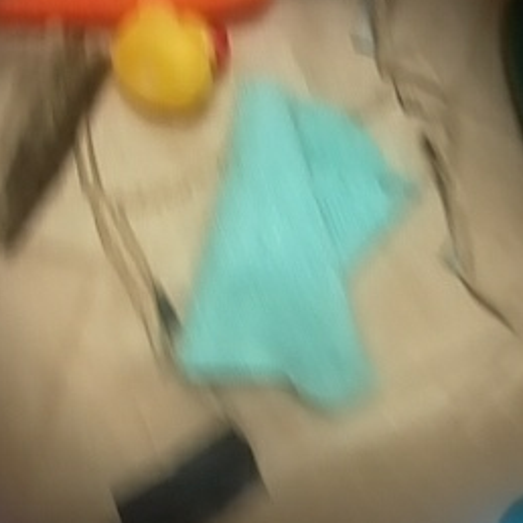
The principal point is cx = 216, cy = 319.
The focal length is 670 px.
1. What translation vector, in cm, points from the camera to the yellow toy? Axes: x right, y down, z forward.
-1.5, -7.8, 19.3
